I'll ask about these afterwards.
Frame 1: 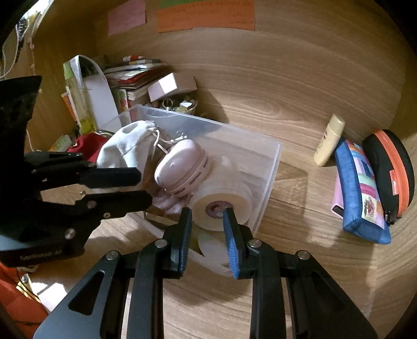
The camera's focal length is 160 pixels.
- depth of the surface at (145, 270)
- 5.8cm
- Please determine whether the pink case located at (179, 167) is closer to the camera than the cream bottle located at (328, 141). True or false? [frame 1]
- True
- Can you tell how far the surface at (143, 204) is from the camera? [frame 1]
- 11.8cm
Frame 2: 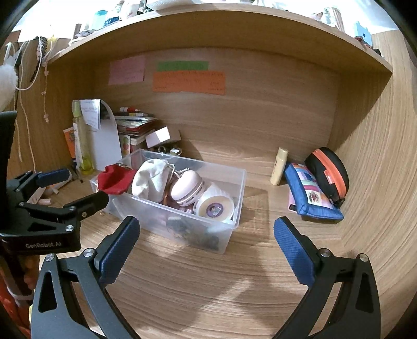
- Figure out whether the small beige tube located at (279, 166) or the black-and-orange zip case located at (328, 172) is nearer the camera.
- The black-and-orange zip case
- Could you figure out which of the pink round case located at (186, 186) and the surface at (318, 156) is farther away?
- The surface at (318, 156)
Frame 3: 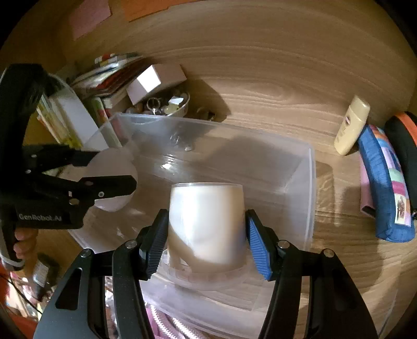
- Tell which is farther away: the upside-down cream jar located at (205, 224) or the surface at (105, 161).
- The surface at (105, 161)
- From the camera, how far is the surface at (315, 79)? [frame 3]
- 16.7cm
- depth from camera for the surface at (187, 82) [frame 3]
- 24.9cm
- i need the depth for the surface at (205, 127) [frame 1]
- 21.7cm
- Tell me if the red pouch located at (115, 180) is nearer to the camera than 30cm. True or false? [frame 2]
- True
